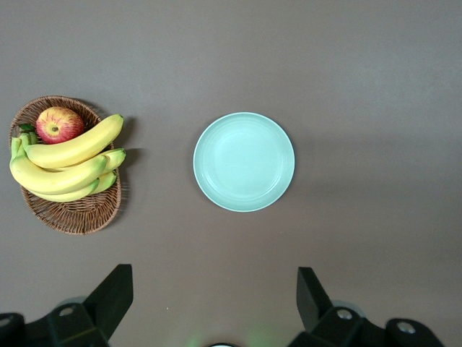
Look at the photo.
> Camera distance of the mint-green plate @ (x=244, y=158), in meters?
Approximately 0.569 m.
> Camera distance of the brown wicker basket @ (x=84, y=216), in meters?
Approximately 0.595 m.
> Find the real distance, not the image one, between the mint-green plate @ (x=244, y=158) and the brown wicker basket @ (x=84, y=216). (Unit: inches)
Approximately 14.3 in.
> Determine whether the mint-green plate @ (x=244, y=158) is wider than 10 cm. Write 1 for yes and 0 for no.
1
